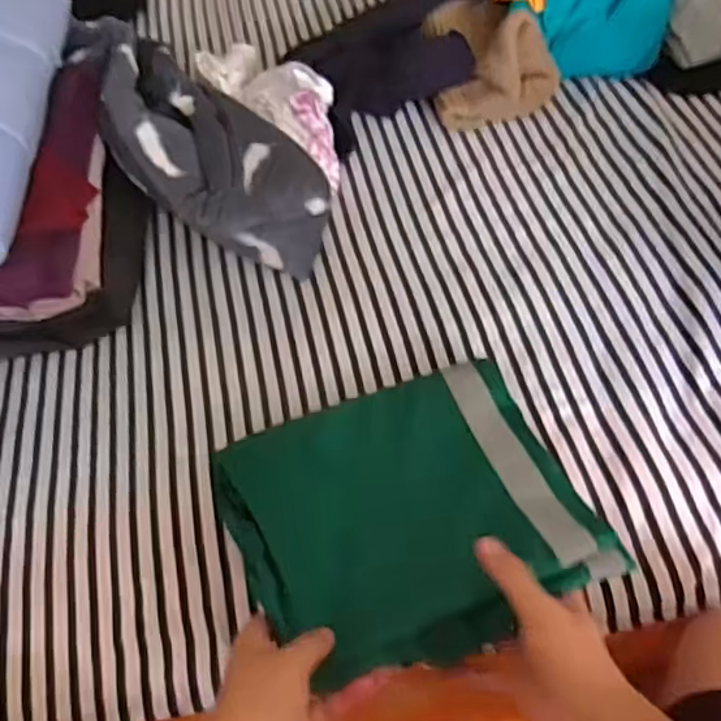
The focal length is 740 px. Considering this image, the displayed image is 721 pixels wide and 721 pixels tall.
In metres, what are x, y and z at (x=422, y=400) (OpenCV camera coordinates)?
(0.056, 0.038, 0.706)

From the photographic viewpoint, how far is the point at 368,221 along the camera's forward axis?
88.2 cm

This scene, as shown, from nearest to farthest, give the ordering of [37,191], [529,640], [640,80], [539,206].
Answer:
[529,640] → [37,191] → [539,206] → [640,80]

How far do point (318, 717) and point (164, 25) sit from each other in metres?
1.049

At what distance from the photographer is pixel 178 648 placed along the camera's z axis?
0.601 meters

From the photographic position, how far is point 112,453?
0.710 m

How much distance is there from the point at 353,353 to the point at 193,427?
181 mm

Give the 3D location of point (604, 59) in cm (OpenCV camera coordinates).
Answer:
(31.7, -39.7, 99.4)

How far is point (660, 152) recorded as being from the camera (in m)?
0.924

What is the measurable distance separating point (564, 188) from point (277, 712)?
68.1cm

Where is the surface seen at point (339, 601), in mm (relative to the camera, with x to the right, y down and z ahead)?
(-18, 178, 544)

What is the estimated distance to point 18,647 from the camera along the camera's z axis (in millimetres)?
597

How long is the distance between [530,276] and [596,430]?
198mm

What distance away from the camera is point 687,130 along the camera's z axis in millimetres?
945

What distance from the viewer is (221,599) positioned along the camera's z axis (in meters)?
0.619

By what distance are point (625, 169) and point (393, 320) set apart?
1.189 feet

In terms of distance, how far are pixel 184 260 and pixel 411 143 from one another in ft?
1.112

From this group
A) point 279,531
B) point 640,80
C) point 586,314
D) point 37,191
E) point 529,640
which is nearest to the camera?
point 529,640

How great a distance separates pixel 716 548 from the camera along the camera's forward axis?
63.9 centimetres

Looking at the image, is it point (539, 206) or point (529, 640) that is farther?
point (539, 206)

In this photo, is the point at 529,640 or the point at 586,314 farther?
the point at 586,314

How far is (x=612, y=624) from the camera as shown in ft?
2.038

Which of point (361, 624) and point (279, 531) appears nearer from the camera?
point (361, 624)
